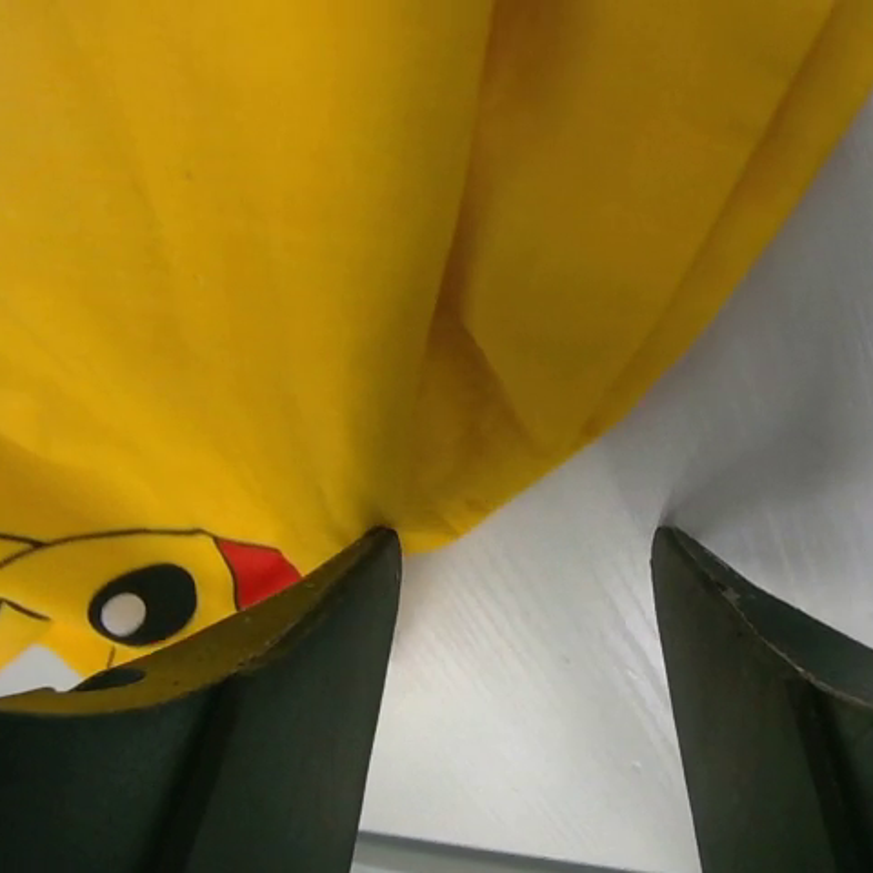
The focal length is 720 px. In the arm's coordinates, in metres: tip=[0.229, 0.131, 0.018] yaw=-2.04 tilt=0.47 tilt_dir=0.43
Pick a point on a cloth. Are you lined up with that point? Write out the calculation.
Cloth: at (319, 268)
Spot straight below the gripper: (538, 519)
Gap right in the image ≈ -0.041 m
Gap up in the image ≈ 0.053 m
Image right, in the arm's axes = (cos(yaw), sin(yaw)) = (cos(-2.04), sin(-2.04)) = (-0.452, -0.892)
Image up, in the arm's axes = (-sin(yaw), cos(yaw)) = (0.892, -0.452)
Move = gap right × image right + gap up × image up = -0.041 × (-0.452, -0.892) + 0.053 × (0.892, -0.452) = (0.066, 0.013) m
Target = tip + move = (0.229, 0.131) + (0.066, 0.013) = (0.295, 0.144) m
Length of the move = √(0.066² + 0.013²) = 0.067 m
Lined up (within 0.02 m)? 0.067 ≥ 0.02, so no
